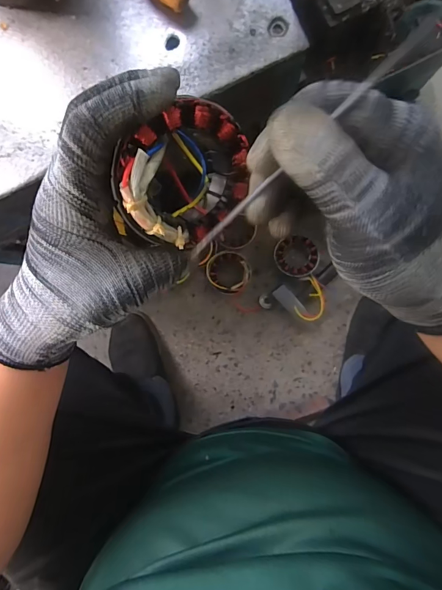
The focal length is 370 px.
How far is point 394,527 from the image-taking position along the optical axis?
310 mm

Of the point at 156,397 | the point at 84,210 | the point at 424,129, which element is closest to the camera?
the point at 424,129

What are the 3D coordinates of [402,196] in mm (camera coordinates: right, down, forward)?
(75, -42, 155)

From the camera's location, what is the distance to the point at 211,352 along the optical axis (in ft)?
2.588

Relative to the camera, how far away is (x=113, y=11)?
0.341 m

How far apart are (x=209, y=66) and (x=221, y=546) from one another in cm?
41.1

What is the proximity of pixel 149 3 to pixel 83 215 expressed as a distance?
287mm

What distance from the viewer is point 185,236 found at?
22.4cm

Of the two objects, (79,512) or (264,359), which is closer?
(79,512)

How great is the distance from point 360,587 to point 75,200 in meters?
0.290

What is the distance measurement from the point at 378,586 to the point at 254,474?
11.7cm

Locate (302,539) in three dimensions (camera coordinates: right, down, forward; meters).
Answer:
(0.057, 0.173, 0.276)

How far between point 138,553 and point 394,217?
31.2 centimetres

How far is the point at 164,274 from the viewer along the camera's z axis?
0.723ft

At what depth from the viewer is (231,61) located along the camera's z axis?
34.4 centimetres

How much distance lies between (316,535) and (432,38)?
624mm

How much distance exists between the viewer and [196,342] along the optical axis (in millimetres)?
785

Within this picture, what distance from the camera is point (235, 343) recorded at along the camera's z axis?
789mm

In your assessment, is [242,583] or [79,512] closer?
[242,583]

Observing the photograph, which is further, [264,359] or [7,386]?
[264,359]

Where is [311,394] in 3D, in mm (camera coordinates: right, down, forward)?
(183, 202, 782)

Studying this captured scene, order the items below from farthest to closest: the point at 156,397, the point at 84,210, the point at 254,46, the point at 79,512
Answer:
1. the point at 156,397
2. the point at 79,512
3. the point at 254,46
4. the point at 84,210

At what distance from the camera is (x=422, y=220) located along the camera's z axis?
0.157 metres
